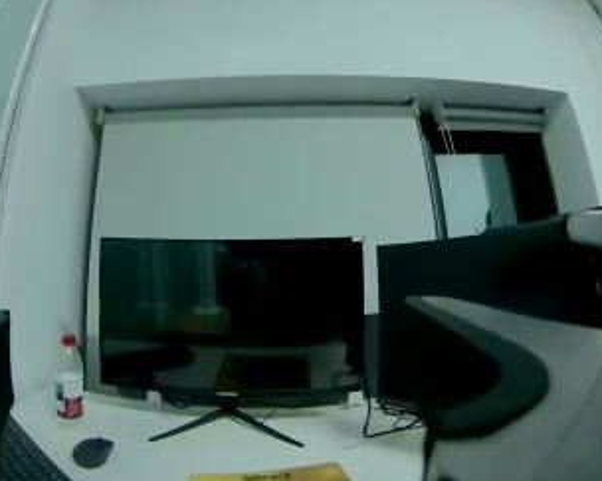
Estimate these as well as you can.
what is distance of point x=315, y=424 to the camera
Round it. 29 inches
How far is point x=264, y=30 from me, looking through this camera? Round it. 36 inches
What's the range from the camera to point x=276, y=165? Round it. 41 inches
Looking at this photo, what's the depth of point x=202, y=64? Round it. 34 inches
